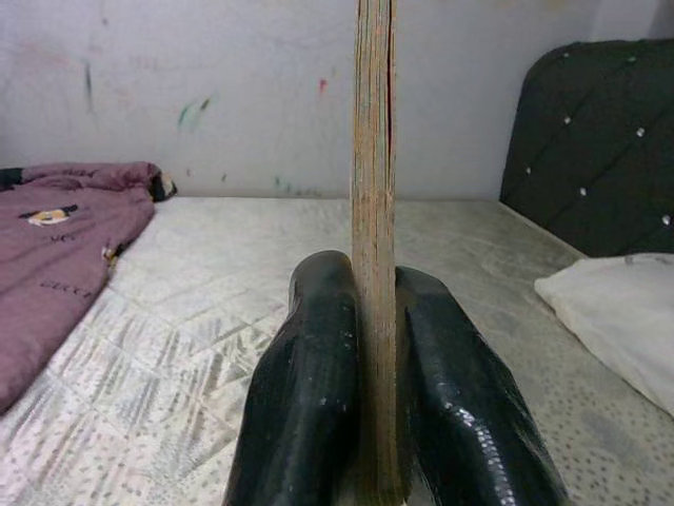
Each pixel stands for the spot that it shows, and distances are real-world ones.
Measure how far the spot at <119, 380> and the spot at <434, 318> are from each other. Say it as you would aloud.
seventy-one centimetres
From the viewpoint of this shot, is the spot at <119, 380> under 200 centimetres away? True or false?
true
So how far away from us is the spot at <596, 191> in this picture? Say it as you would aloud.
one hundred seventeen centimetres
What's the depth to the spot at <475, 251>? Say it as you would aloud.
one hundred twenty centimetres
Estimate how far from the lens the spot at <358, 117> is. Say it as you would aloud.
eight centimetres
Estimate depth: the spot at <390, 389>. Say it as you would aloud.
seven centimetres
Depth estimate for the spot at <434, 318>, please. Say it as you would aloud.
seven centimetres
